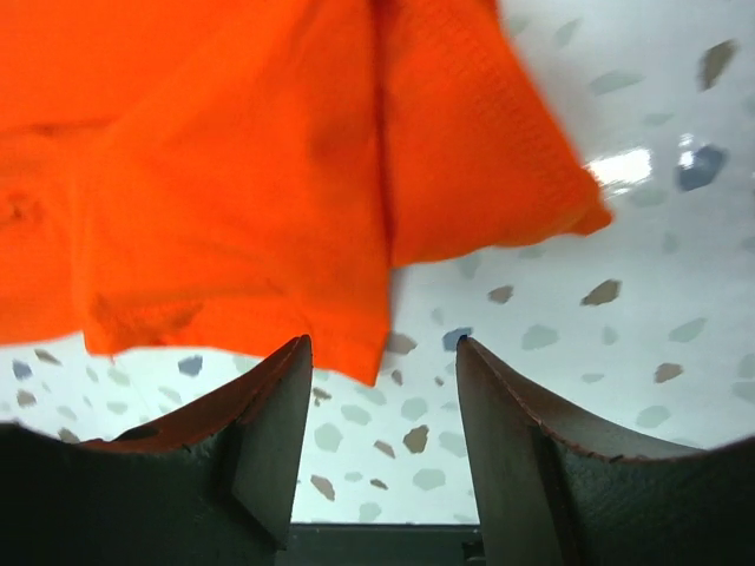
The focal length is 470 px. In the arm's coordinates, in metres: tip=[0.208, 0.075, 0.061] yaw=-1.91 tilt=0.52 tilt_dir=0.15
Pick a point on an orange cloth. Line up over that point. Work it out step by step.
Orange cloth: at (274, 152)
Going straight down, the gripper lands at: (417, 281)
Gap right in the picture: about -0.048 m
Gap up in the picture: about 0.055 m
Picture right, in the arm's axes = (cos(yaw), sin(yaw)) = (cos(-1.91), sin(-1.91)) = (-0.333, -0.943)
Picture up, in the arm's axes = (-sin(yaw), cos(yaw)) = (0.943, -0.333)
Move = gap right * picture right + gap up * picture up = -0.048 * (-0.333, -0.943) + 0.055 * (0.943, -0.333) = (0.068, 0.027) m
New position = tip + move = (0.208, 0.075) + (0.068, 0.027) = (0.276, 0.102) m
Length of the move = sqrt(0.068^2 + 0.027^2) = 0.073 m
Already lined up (within 0.02 m)? 0.073 >= 0.02, so no
